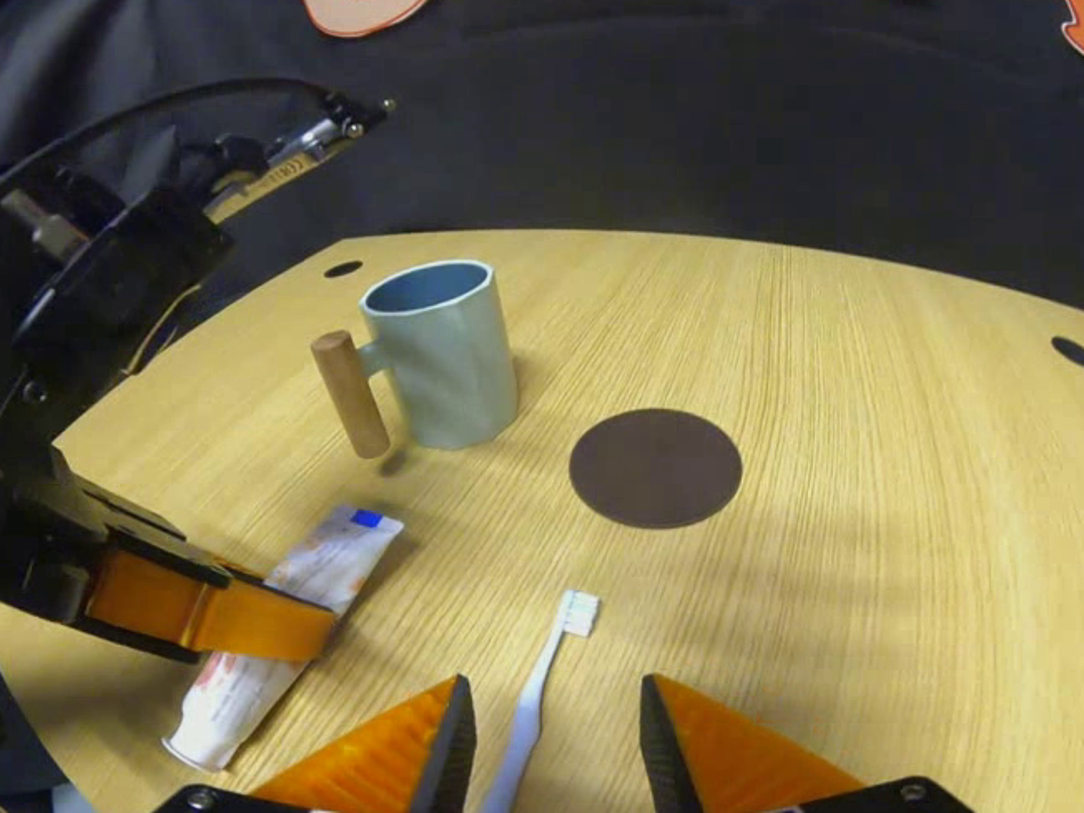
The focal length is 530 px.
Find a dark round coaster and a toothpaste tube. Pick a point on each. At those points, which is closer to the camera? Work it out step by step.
Dark round coaster: pixel (657, 463), depth ≈ 29.7 cm
Toothpaste tube: pixel (325, 566), depth ≈ 23.5 cm
Comparison: 23.5 < 29.7
Closer: toothpaste tube
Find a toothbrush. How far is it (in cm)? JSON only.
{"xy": [577, 607], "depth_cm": 22.8}
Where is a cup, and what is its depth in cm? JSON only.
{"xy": [436, 321], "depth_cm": 26.7}
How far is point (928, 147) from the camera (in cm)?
34.1
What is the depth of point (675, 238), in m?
0.57
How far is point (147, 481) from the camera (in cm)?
35.4
